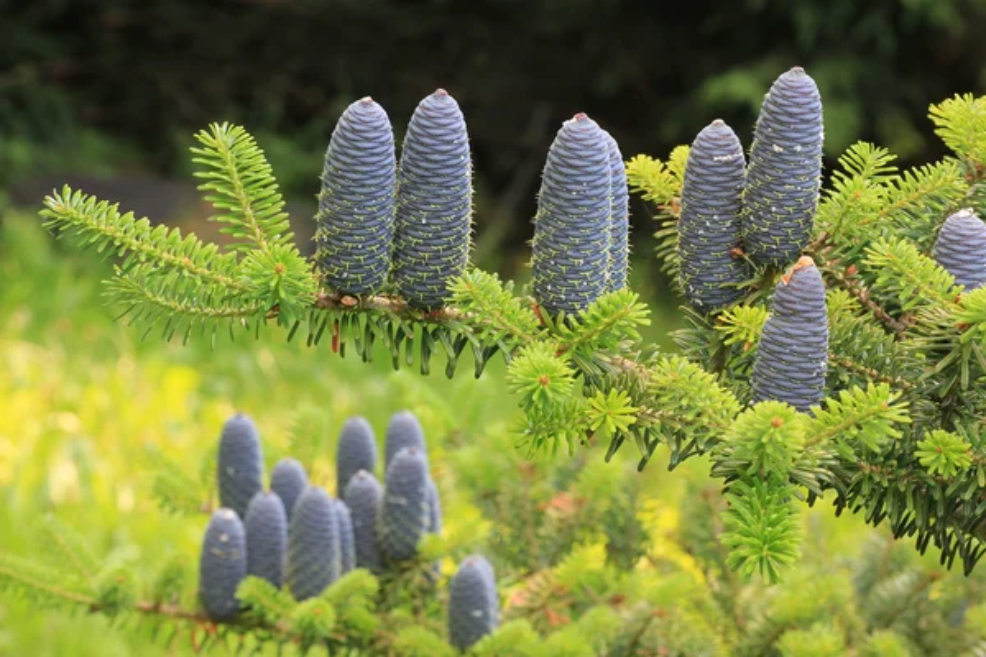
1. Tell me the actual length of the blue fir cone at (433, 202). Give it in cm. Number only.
6.5
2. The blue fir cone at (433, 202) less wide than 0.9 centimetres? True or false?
False.
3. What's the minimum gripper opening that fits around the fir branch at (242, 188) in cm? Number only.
2.0
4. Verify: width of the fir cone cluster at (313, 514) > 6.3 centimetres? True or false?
True.
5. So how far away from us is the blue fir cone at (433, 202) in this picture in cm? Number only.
57.7
